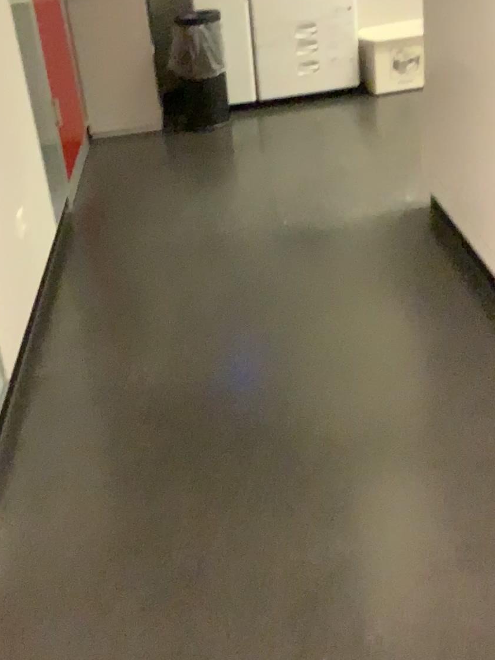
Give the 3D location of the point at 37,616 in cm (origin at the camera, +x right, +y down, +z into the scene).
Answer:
(-44, 61, 196)

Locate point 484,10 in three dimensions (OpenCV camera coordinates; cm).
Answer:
(67, -90, 267)

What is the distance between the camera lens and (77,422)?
8.64 feet

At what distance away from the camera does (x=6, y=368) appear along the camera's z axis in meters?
2.68

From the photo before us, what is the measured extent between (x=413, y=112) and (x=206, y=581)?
354cm

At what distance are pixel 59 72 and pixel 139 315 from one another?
1971 millimetres

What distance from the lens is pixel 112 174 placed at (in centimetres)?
460

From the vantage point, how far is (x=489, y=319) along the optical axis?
2918 mm

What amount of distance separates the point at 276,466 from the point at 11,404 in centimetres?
81

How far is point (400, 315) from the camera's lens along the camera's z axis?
3016 mm

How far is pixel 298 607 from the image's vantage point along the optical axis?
192 cm

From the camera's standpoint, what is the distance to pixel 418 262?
3365 millimetres

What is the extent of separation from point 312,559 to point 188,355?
1004mm

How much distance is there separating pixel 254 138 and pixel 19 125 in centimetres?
183

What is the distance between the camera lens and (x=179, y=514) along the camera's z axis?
7.30 feet

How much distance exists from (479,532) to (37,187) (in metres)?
2.23

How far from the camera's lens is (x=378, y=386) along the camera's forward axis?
2651 mm

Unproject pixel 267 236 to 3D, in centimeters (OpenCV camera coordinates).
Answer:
(8, -37, 372)
